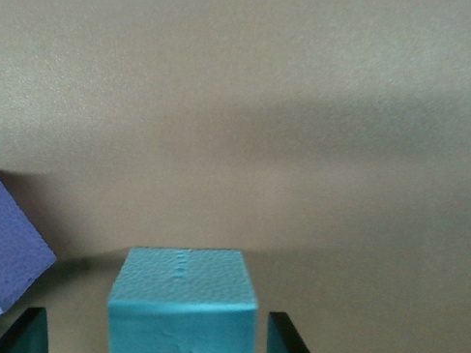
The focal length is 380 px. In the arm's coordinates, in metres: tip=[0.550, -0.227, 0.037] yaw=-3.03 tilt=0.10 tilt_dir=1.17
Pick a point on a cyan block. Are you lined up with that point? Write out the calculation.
Cyan block: at (183, 305)
Spot straight below the gripper: (157, 330)
Gap right in the picture ≈ 0.012 m
Gap up in the picture ≈ 0.022 m
Picture right, in the arm's axes = (cos(yaw), sin(yaw)) = (cos(-3.03), sin(-3.03)) = (-0.994, -0.111)
Picture up, in the arm's axes = (-sin(yaw), cos(yaw)) = (0.111, -0.994)
Move = gap right × picture right + gap up × picture up = 0.012 × (-0.994, -0.111) + 0.022 × (0.111, -0.994) = (-0.009, -0.023) m
New position = tip + move = (0.550, -0.227) + (-0.009, -0.023) = (0.541, -0.250) m
Distance to move = √((-0.009)² + (-0.023)²) = 0.025 m
Lined up (within 0.02 m)? 0.025 ≥ 0.02, so no
